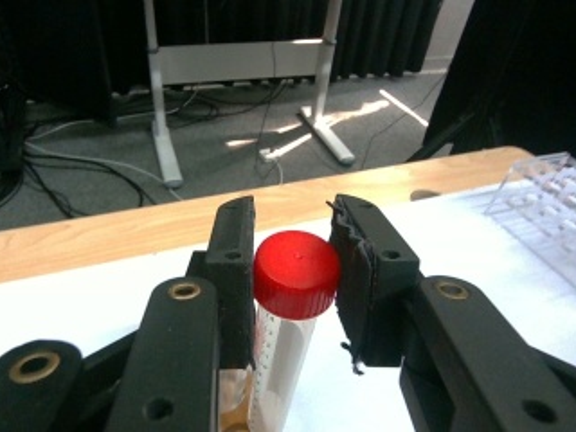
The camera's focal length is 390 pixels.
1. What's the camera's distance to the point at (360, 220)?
8.9cm.
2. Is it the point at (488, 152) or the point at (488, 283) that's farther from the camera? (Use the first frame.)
The point at (488, 152).
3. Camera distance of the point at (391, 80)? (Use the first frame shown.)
249.5cm.
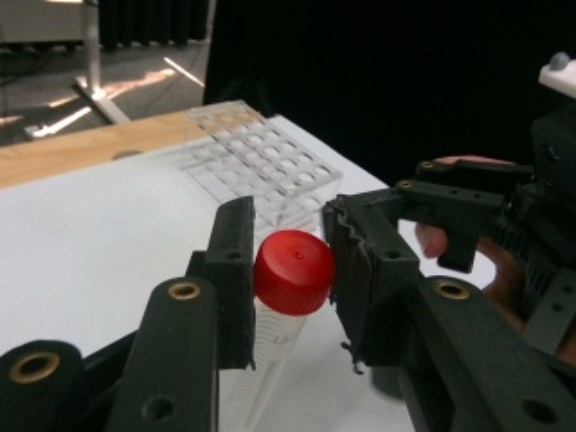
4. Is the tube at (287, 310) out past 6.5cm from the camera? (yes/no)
Yes.
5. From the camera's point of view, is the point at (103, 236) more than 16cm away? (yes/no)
Yes.
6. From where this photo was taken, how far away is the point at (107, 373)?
6.2cm.
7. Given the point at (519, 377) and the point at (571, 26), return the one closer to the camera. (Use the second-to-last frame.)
The point at (519, 377).
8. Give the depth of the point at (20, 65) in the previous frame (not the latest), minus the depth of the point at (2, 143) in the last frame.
30.6cm.
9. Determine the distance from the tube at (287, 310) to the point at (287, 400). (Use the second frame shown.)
21.4cm.
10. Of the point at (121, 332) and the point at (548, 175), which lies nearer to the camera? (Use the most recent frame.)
The point at (548, 175).
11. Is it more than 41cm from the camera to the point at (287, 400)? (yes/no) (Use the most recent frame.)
No.
